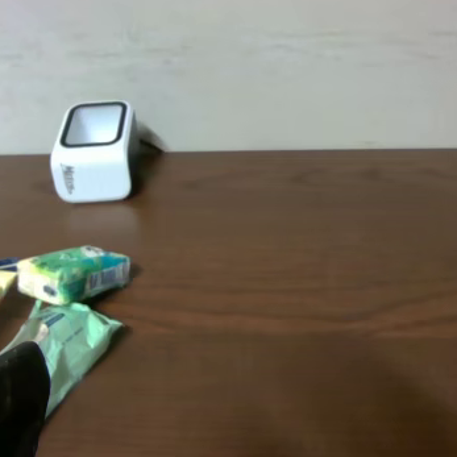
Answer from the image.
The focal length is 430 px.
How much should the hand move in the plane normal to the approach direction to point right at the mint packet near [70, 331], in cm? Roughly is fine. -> left by 13 centimeters, down by 12 centimeters
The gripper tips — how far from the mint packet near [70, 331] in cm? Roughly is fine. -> roughly 23 centimeters
